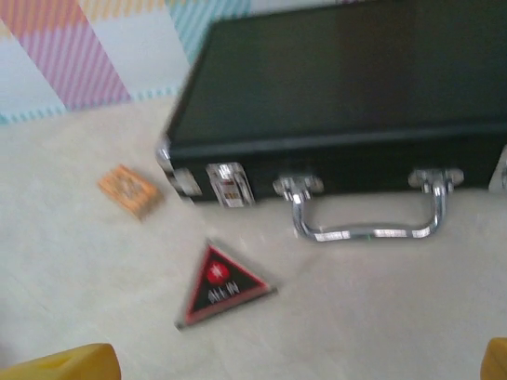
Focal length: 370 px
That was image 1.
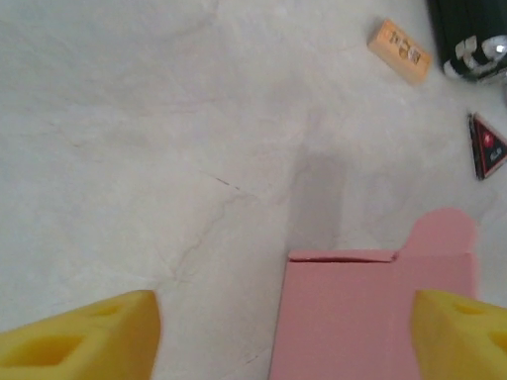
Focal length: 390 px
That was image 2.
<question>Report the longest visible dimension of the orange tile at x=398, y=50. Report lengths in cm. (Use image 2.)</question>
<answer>Around 6.4 cm long.</answer>
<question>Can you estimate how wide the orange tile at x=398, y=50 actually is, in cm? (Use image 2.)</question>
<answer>Roughly 3.3 cm.</answer>
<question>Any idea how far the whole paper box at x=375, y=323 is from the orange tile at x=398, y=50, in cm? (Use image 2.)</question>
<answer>Roughly 25.3 cm.</answer>
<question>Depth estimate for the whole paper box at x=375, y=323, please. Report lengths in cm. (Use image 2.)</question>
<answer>Estimated at 17.6 cm.</answer>
